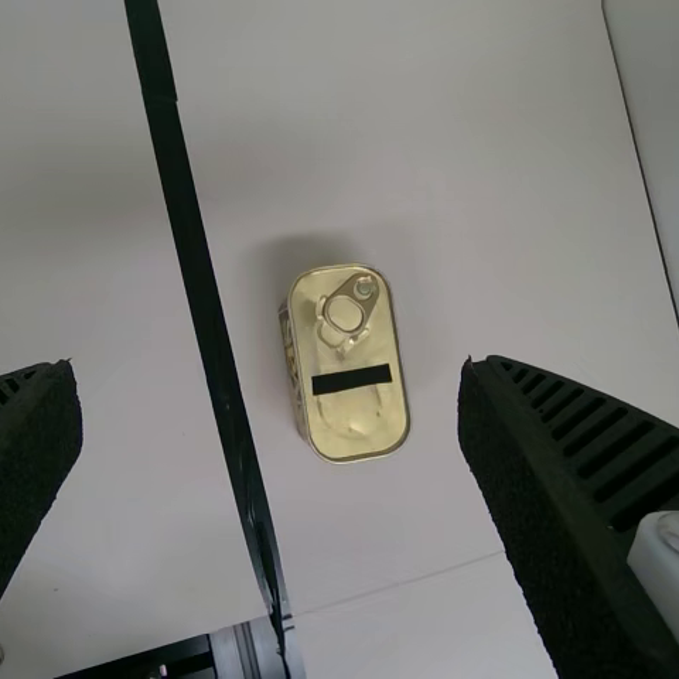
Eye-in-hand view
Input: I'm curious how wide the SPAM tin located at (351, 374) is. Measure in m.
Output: Roughly 0.058 metres
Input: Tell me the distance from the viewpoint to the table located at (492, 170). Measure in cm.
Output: Roughly 36.3 centimetres
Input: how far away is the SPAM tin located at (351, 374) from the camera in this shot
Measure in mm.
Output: Roughly 289 millimetres
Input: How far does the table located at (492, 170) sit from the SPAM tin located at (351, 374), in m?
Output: Roughly 0.178 metres
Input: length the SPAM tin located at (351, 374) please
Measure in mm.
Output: Roughly 101 millimetres
